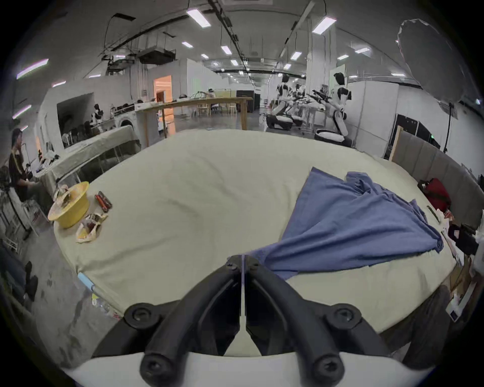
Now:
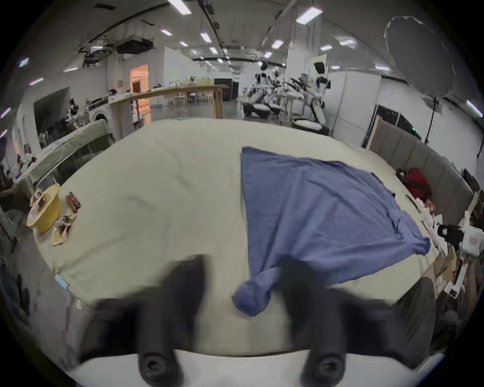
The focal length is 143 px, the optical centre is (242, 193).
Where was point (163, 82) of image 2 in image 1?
[187, 92]
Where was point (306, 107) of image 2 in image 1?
[328, 118]
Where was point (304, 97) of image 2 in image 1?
[325, 108]
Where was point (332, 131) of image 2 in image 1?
[355, 142]
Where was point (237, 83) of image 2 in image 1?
[258, 95]
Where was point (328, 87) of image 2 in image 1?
[349, 98]
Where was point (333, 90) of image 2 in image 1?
[353, 101]
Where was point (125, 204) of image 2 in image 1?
[164, 208]
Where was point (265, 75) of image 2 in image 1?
[286, 87]
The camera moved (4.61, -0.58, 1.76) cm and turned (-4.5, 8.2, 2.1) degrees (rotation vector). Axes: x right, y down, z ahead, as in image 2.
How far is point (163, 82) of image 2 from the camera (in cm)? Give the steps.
In image 1: (187, 92)
Lens distortion: too large to triangulate
Estimated depth ~ 429.2 cm
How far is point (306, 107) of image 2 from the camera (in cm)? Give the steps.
In image 1: (328, 118)
Lens distortion: too large to triangulate
Estimated depth ~ 377.7 cm
